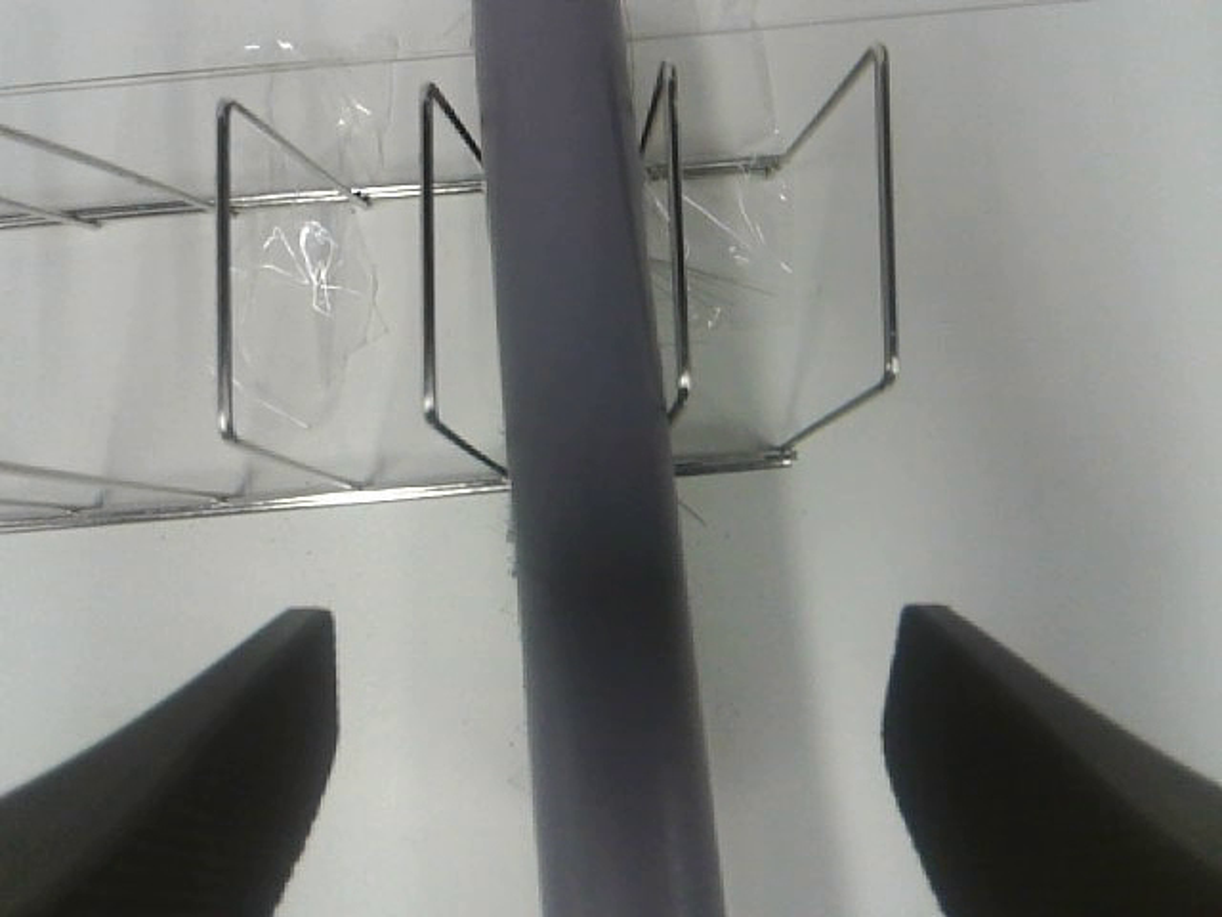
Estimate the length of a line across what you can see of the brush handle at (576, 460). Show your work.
True span ~ 2.8 cm
Opposite edges: (510, 467), (670, 451)
Span in the image = sqrt((670 - 510)**2 + (467 - 451)**2) = 161 px
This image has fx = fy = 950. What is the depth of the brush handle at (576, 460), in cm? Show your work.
Depth = focal length * true span / span in the image = 950 * 2.8 / 161 = 16.5 cm
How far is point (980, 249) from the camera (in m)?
0.26
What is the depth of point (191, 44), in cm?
26.5
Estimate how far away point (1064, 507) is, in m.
0.26
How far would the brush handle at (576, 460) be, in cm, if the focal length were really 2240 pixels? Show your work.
Depth = focal length * true span / span in the image = 2240 * 2.8 / 161 = 39.0 cm
